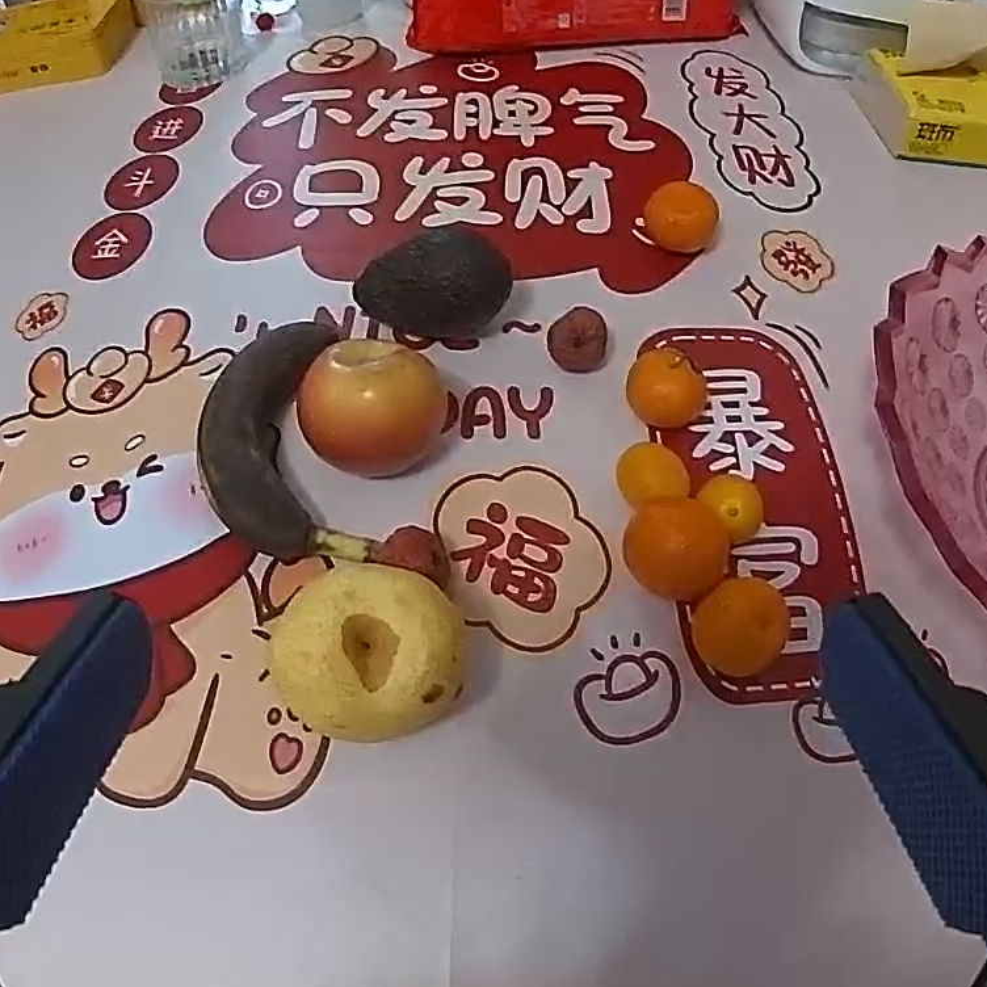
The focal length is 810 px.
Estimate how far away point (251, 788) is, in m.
0.283
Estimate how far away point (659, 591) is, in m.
0.320
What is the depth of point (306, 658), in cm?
26.5
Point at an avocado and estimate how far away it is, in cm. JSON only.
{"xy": [441, 285], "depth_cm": 39.9}
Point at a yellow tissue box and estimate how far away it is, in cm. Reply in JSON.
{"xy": [47, 42], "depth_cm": 60.7}
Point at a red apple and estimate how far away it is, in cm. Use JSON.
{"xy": [368, 403], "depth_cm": 34.4}
